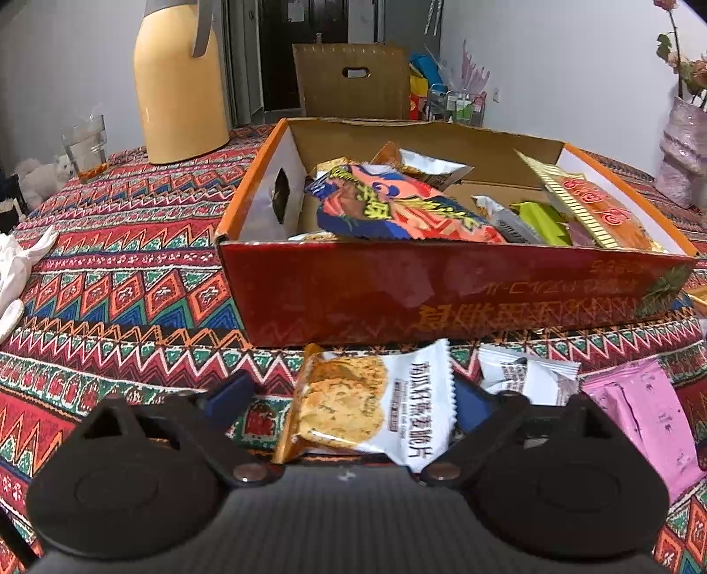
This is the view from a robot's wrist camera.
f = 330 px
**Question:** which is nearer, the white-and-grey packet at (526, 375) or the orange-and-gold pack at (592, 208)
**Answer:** The white-and-grey packet is closer to the camera.

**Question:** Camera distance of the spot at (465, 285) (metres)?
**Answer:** Around 0.145m.

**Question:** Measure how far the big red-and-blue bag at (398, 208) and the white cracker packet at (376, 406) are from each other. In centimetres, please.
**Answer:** Close to 8.1cm.

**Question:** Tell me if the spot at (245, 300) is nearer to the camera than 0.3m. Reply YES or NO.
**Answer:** YES

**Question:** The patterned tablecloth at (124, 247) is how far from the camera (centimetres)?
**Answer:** It's roughly 25.4cm from the lens.

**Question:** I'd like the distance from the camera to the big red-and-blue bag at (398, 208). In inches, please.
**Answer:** Roughly 5.2in from the viewpoint.

